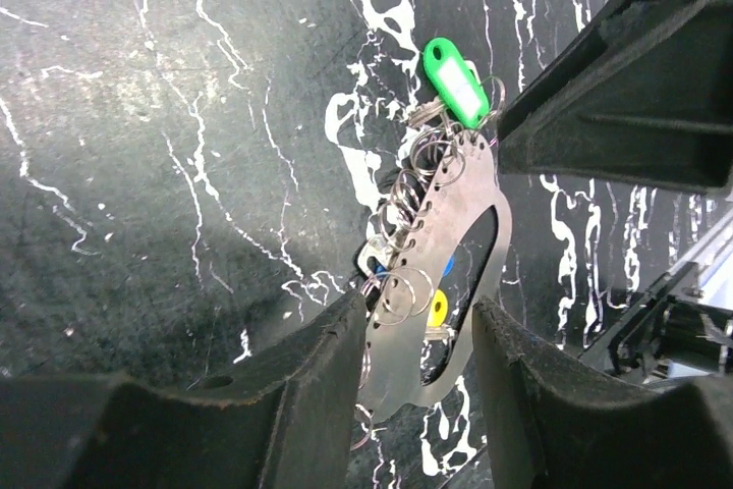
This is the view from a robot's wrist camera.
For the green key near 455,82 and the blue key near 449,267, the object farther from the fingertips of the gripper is the green key.
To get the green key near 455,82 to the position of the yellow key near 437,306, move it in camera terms 8 mm to the left, 109 mm down and 16 mm forward.
